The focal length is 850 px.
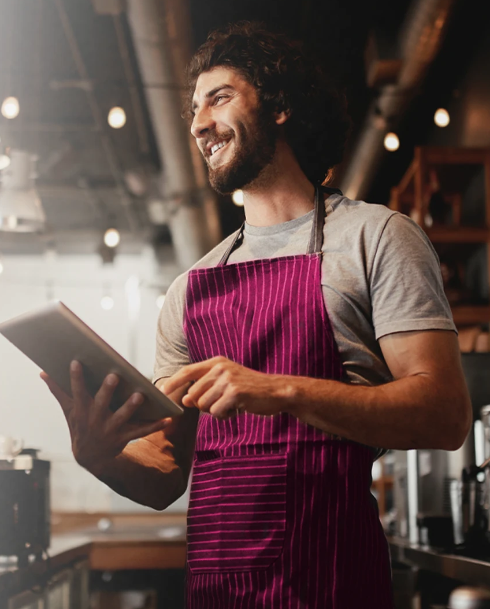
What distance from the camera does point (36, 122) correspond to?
6.46m

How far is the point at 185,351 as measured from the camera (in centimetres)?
156

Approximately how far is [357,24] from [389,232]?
427cm

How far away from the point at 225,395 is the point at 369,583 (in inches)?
14.5

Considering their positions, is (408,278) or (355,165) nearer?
(408,278)

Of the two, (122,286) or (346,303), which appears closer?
(346,303)

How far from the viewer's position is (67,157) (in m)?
7.80

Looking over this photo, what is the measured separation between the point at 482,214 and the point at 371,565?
3.69m

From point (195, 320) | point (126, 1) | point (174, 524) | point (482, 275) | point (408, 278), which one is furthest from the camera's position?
point (174, 524)

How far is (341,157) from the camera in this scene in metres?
1.72

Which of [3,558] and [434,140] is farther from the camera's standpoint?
[434,140]

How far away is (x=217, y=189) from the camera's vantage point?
1.55 meters

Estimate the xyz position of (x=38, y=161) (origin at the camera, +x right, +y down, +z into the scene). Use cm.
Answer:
(-191, -132, 784)

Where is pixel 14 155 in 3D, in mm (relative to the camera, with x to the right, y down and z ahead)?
(-1297, -840, 4781)

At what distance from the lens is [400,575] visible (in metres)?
2.92

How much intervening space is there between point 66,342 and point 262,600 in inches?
18.0

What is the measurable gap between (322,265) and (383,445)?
1.05 feet

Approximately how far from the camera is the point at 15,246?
31.4 feet

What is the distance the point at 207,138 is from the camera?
5.09 ft

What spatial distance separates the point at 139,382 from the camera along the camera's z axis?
1199 mm

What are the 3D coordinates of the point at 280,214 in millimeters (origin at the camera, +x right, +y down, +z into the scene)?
(64, -161, 1527)

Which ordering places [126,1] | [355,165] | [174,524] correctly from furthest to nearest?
[174,524] → [355,165] → [126,1]

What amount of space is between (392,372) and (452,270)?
11.0ft
